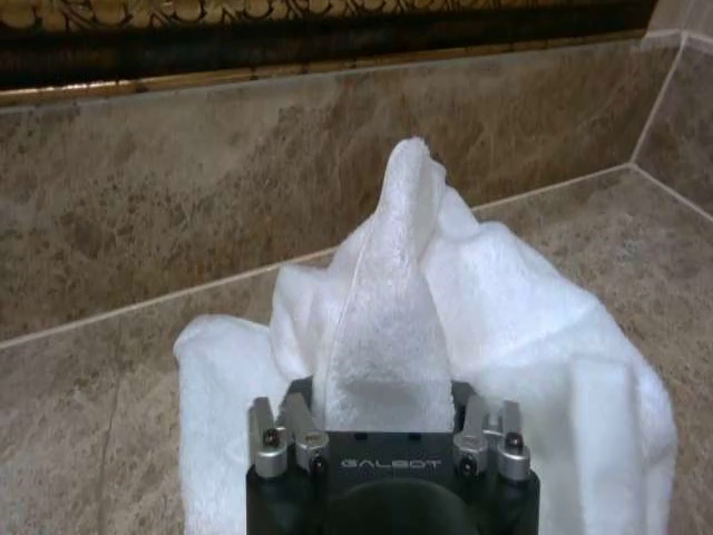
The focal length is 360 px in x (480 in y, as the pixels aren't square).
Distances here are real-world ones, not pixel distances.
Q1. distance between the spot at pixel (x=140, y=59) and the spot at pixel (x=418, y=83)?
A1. 18.7cm.

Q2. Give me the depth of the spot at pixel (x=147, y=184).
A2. 23.6cm.

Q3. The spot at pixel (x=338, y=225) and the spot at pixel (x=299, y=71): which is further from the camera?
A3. The spot at pixel (x=338, y=225).

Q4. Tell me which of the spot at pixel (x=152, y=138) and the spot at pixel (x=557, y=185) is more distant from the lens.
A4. The spot at pixel (x=557, y=185).

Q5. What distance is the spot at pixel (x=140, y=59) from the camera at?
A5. 20.8cm.

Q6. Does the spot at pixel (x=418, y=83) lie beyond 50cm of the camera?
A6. No.

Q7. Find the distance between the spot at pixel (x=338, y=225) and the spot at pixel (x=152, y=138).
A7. 14.4cm.

